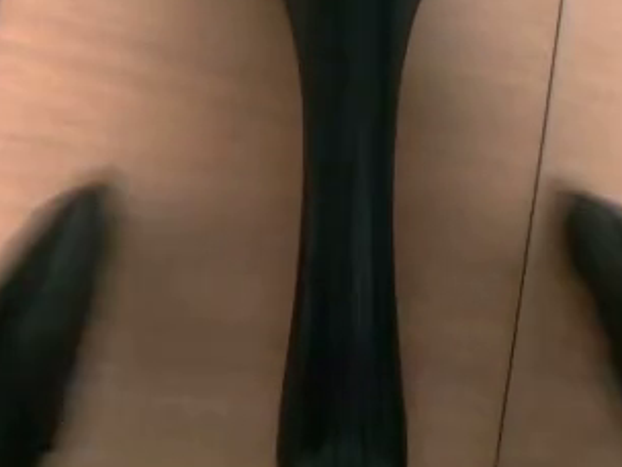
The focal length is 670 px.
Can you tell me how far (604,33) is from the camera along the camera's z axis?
0.161 m

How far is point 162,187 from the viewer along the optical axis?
6.25 inches

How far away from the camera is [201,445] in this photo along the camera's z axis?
0.461ft

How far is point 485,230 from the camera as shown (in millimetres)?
157

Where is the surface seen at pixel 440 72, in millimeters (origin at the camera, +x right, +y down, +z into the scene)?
(31, -38, 160)

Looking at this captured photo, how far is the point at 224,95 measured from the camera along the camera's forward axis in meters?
0.162

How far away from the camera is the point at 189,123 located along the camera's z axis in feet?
0.531

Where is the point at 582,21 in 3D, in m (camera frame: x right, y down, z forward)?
(0.064, -0.050, 0.160)

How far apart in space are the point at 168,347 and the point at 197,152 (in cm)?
4.7

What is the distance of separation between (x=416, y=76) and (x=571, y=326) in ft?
0.224

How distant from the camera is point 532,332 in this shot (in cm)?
15.3

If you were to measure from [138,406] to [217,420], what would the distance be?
0.057 feet

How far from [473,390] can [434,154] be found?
0.055 m

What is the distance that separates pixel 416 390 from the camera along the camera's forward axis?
14.8 centimetres

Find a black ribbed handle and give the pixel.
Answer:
(344, 177)
